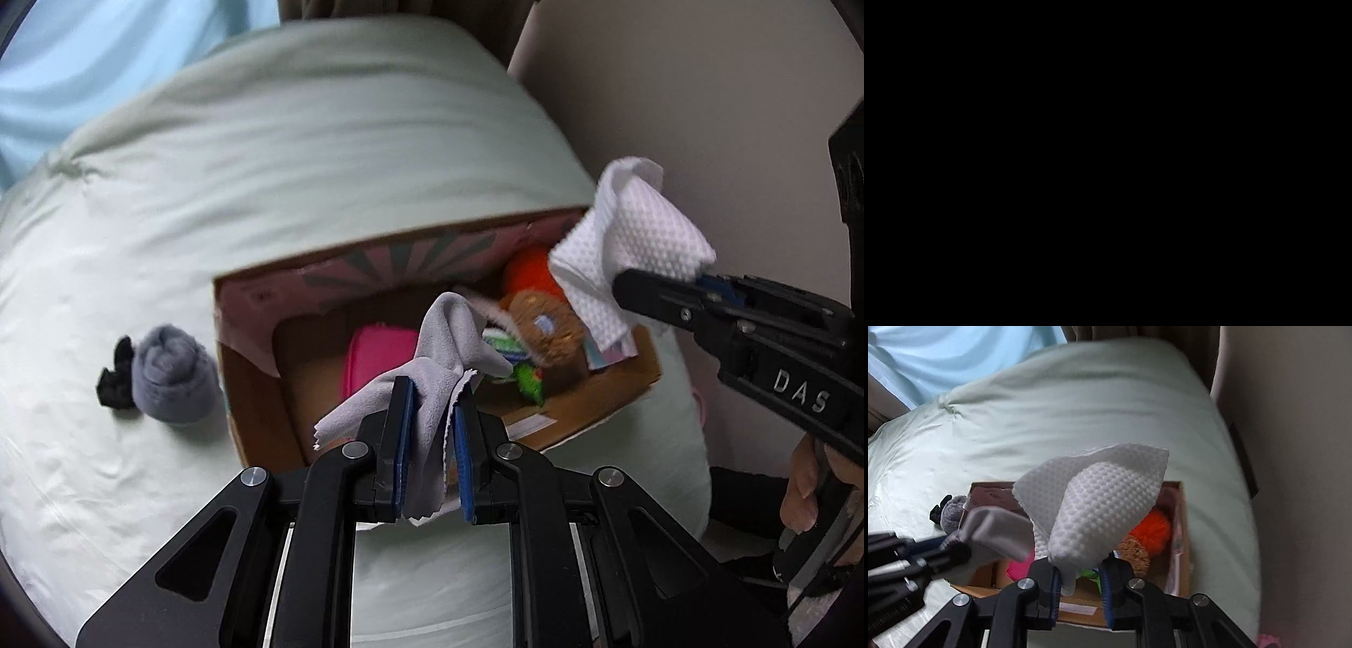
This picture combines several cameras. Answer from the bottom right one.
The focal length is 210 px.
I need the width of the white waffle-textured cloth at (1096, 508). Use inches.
2.2 inches
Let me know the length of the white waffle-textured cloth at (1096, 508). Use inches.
3.3 inches
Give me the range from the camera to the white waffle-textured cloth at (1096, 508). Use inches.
3.8 inches
